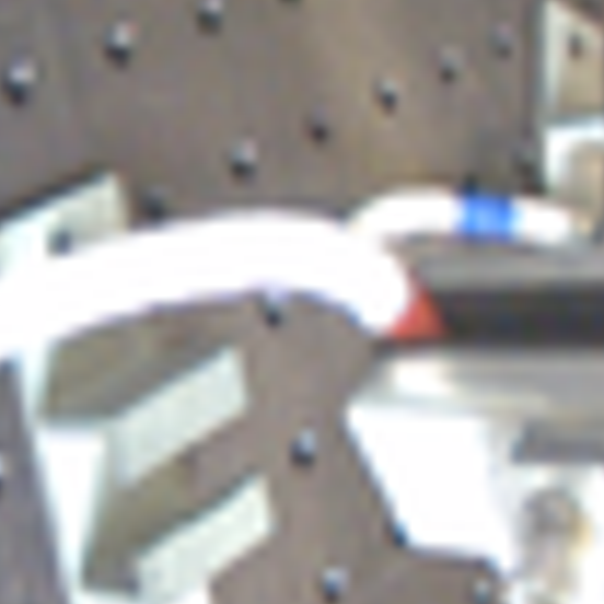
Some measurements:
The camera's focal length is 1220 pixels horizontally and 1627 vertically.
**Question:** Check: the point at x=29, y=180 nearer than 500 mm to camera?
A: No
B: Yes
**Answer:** B

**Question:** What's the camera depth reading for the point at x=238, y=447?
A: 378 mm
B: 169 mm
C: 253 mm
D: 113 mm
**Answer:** C

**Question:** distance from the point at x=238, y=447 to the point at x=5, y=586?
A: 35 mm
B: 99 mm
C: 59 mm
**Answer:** C

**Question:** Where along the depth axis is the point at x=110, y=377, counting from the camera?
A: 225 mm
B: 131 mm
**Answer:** A

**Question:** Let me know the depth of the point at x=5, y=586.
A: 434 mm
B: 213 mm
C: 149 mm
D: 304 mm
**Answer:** B

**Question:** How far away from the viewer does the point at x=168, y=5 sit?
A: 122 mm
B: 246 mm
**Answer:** B

